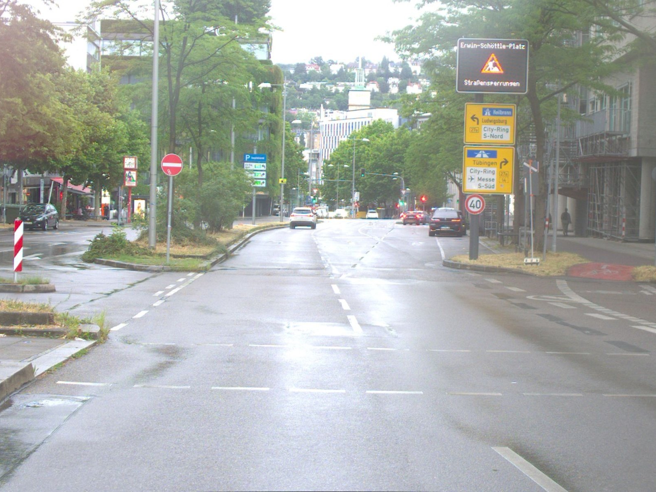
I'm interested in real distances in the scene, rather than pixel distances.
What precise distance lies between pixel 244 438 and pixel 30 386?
2879mm

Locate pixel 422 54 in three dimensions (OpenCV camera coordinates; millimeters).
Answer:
(3012, -6076, 44906)

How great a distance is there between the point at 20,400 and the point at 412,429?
3.26 m

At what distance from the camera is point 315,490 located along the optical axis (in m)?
8.01

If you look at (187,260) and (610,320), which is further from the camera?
(187,260)

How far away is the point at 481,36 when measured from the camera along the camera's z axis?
44.1 metres

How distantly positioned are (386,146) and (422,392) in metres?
29.7

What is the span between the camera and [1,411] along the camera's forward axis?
10773 millimetres

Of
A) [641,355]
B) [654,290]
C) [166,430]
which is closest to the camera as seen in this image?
[166,430]

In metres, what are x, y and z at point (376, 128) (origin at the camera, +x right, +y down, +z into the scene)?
(1.48, -3.50, 42.28)

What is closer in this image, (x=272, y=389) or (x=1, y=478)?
(x=1, y=478)

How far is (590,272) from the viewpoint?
37.7 m

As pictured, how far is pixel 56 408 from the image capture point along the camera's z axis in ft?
37.3

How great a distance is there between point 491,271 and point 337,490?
3033 cm

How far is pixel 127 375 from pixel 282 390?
1.65 meters

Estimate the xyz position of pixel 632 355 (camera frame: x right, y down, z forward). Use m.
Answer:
(3.61, 1.29, 16.72)

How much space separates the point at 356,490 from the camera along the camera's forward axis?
8075 mm

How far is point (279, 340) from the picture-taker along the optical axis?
17.4m

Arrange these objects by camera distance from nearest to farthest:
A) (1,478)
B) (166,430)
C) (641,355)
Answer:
1. (1,478)
2. (166,430)
3. (641,355)

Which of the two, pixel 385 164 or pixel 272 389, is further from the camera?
pixel 385 164

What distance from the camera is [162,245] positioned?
42370 mm

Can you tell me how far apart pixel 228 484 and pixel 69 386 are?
15.0 feet

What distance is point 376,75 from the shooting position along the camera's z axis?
1638 inches
